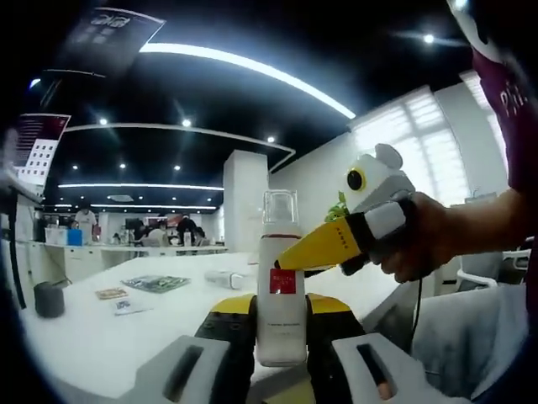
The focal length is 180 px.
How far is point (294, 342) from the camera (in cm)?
7.5
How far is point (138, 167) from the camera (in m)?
3.14
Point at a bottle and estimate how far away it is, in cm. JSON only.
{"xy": [281, 344], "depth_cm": 7.4}
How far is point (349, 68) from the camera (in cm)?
155.8
